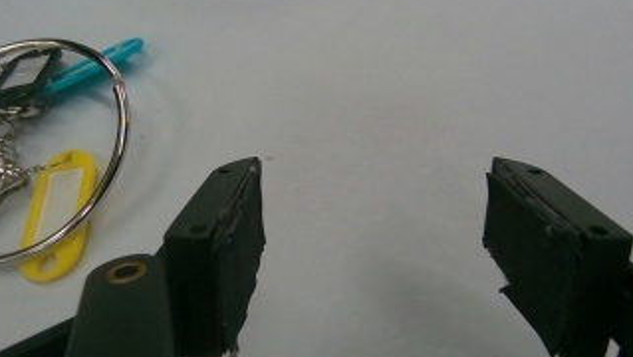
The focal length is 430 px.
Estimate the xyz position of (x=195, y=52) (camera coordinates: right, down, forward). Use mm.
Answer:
(-55, -57, 197)

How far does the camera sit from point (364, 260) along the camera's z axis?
5.50 inches

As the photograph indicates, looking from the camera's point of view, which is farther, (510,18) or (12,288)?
(510,18)

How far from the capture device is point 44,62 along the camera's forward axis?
7.51 inches

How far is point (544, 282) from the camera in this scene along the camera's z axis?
0.07 meters

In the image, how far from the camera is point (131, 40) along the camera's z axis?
0.636 feet

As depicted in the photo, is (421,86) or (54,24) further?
(54,24)

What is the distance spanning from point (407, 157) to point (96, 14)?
171 mm

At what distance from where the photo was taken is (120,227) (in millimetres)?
153

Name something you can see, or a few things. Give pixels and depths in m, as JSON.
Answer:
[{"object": "keys", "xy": [20, 153], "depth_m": 0.173}]

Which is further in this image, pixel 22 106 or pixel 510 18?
pixel 510 18

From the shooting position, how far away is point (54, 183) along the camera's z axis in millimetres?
159

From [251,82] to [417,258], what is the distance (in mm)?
101

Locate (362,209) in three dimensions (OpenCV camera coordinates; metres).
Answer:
(0.016, 0.011, 0.150)

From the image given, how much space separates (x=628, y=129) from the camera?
0.16m

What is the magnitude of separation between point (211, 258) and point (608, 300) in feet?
0.21

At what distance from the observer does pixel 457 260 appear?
13.7 cm

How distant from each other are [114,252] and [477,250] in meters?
0.12
